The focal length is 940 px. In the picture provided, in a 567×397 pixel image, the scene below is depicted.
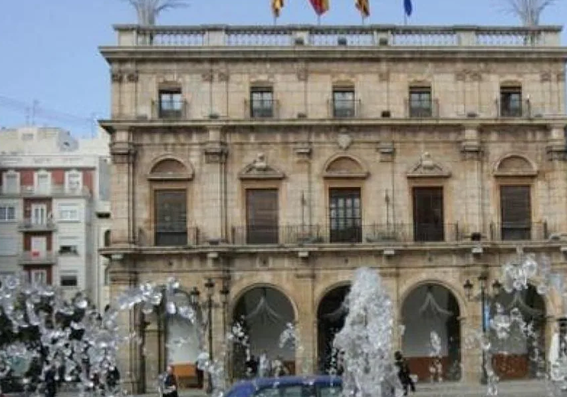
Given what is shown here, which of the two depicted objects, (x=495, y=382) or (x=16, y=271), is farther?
(x=16, y=271)

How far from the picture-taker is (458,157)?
36338 mm

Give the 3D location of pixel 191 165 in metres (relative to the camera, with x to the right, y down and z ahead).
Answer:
(-3.49, -1.27, 36.08)

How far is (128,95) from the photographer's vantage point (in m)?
36.2

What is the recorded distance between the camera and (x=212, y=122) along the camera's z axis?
3595cm

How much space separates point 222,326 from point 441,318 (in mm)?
9066

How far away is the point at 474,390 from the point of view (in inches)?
1286

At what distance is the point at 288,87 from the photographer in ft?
120

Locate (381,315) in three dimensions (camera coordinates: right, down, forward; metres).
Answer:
(1.80, 2.16, 17.36)

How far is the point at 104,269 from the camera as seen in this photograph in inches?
2498

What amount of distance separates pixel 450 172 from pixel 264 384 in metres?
25.0

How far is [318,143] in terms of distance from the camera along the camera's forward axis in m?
36.3

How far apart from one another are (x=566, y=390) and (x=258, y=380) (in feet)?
70.2

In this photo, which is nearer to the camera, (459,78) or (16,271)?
(459,78)

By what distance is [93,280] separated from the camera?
6267 cm

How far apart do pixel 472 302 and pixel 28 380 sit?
53.4 ft

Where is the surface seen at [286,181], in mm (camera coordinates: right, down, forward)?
(129, -636, 36141)

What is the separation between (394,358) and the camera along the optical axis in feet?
95.2

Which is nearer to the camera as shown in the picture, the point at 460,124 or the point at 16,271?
the point at 460,124

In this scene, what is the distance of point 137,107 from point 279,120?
17.8ft

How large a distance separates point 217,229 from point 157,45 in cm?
745
